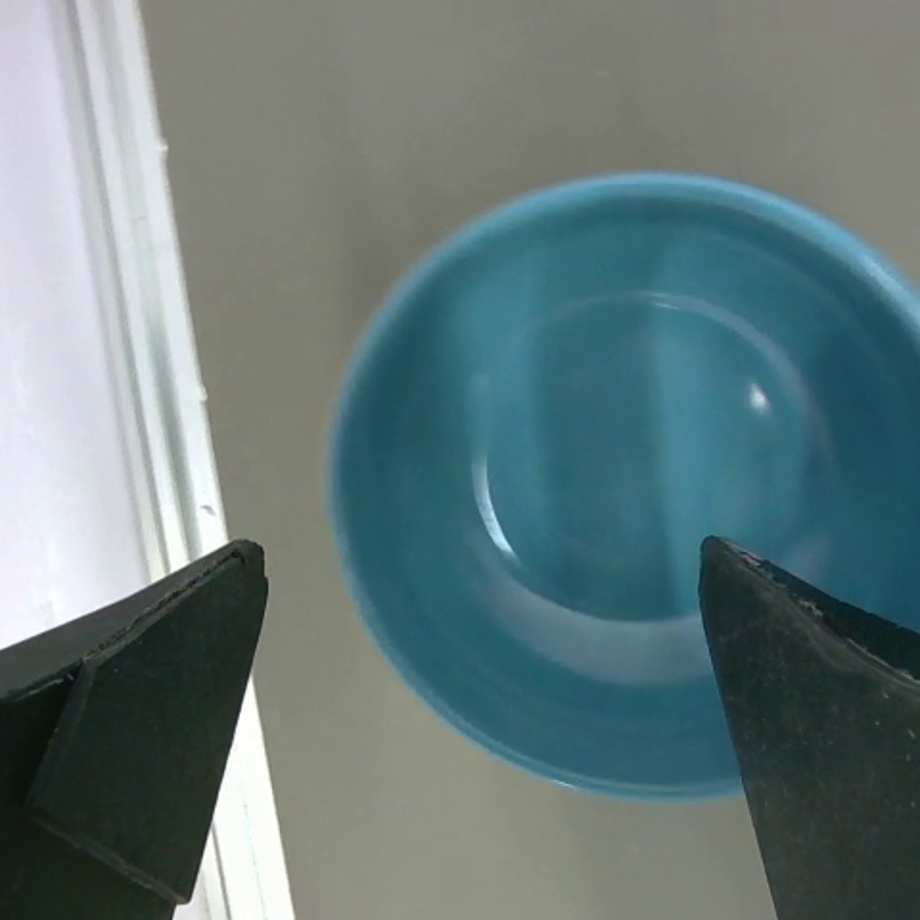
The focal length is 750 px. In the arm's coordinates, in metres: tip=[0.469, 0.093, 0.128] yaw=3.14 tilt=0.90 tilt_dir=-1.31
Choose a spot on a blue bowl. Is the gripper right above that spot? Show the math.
Blue bowl: pixel (654, 478)
Where the gripper would land: (519, 540)
Error right in the picture ≈ 0.030 m
Error up in the picture ≈ 0.014 m
Picture right, in the arm's axes = (cos(yaw), sin(yaw)) = (cos(3.14), sin(3.14)) = (-1.000, 0.002)
Picture up, in the arm's axes = (-sin(yaw), cos(yaw)) = (-0.002, -1.000)
Move = error right × picture right + error up × picture up = 0.030 × (-1.000, 0.002) + 0.014 × (-0.002, -1.000) = (-0.030, -0.014) m
New position = tip + move = (0.469, 0.093) + (-0.030, -0.014) = (0.439, 0.079) m
Distance to move = √((-0.030)² + (-0.014)²) = 0.033 m
Lined up (within 0.02 m)? 0.033 ≥ 0.02, so no
